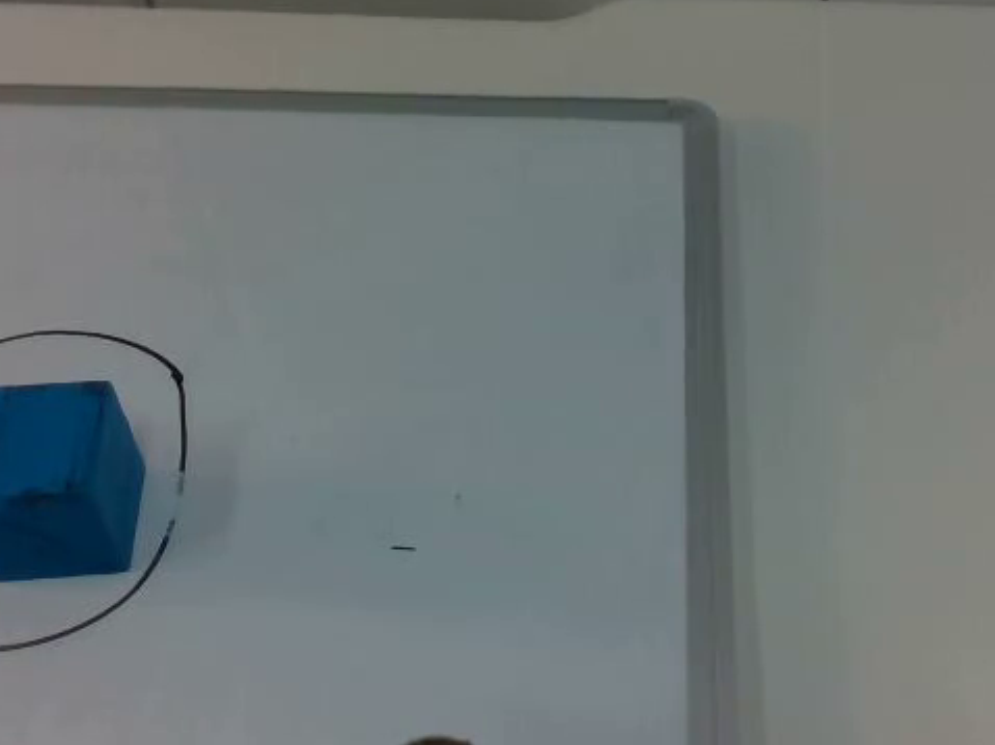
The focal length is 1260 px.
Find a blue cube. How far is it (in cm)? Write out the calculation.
Pixel: (44, 485)
Edges: (37, 385), (49, 576)
Size in pixels = sqrt((49 - 37)**2 + (576 - 385)**2) = 191 px
Actual size ~ 6.7 cm
Distance = focal length * actual size / size in pixels = 1260 * 6.7 / 191 = 44.2 cm
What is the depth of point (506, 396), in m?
0.509
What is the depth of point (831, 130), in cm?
62.6
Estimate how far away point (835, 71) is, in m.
0.658
